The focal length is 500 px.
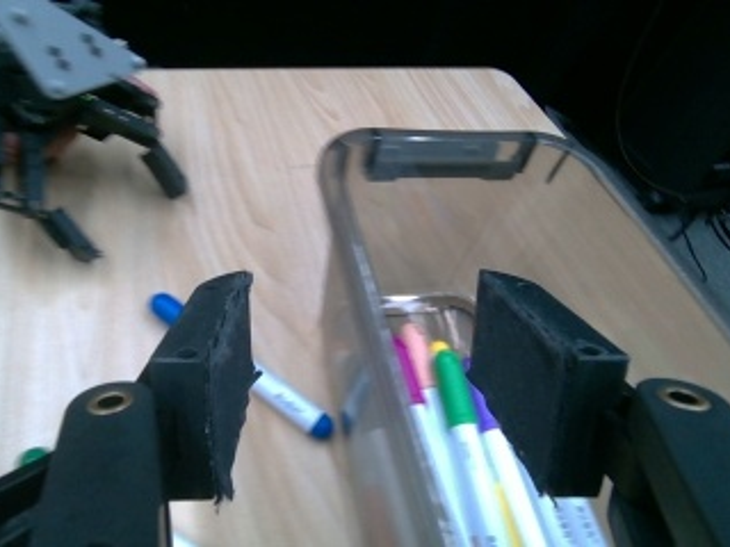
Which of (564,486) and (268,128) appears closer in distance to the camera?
(564,486)

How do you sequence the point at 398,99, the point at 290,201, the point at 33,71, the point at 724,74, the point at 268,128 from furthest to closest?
the point at 724,74 → the point at 398,99 → the point at 268,128 → the point at 290,201 → the point at 33,71

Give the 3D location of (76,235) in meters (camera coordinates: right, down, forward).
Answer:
(-0.178, -0.023, 0.289)

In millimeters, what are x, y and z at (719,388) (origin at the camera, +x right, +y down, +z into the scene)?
(155, 51, 231)

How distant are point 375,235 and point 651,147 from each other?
4.896 ft

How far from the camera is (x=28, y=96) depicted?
0.264 m

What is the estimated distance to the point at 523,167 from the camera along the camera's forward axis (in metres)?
0.293

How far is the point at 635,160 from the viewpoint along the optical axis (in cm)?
155.3

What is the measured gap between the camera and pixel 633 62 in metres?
1.393

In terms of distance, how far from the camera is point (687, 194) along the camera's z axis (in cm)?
153.0

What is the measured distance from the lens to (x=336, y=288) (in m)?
0.268

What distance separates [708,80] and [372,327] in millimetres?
1537

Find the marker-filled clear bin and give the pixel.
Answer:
(450, 140)

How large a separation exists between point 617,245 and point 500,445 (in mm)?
125

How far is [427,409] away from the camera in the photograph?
0.283 m

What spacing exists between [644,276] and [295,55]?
124.5 cm

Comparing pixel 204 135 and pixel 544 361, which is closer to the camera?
pixel 544 361

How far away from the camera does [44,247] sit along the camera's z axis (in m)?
0.312
